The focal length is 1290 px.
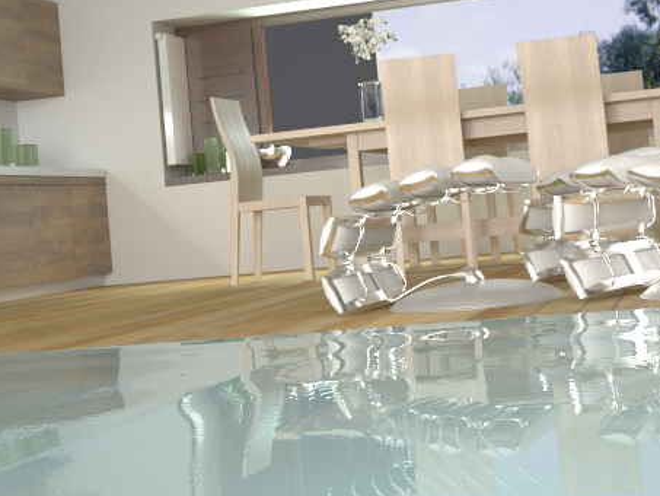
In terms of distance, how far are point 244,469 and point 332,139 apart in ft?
16.9

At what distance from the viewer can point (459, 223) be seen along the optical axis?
6.72 metres

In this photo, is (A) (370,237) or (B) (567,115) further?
(B) (567,115)

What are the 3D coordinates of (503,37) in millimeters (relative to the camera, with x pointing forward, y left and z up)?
(8633, -1174, 1424)

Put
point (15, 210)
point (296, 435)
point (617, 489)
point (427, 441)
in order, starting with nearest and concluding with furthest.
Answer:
1. point (617, 489)
2. point (427, 441)
3. point (296, 435)
4. point (15, 210)

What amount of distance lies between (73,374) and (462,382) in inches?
43.6

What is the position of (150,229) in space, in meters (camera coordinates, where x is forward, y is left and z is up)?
(8.95, 1.23, 0.13)

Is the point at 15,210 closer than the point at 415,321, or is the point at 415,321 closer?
the point at 415,321

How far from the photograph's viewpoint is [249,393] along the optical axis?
227cm

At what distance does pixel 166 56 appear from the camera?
8.89 metres

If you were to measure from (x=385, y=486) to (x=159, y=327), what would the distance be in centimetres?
288

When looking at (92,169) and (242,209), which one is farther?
(92,169)

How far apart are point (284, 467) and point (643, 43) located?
733cm

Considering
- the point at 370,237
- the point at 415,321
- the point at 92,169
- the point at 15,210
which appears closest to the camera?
the point at 415,321

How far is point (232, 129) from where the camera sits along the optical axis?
7.05 metres

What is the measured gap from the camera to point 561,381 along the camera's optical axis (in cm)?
203

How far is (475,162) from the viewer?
3671 millimetres

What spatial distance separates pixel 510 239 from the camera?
825 cm

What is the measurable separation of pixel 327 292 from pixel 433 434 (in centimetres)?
221

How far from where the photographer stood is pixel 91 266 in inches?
344

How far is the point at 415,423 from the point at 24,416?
803 mm

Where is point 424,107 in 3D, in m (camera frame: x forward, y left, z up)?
(6.00, -0.44, 0.66)

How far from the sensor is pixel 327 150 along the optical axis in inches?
355
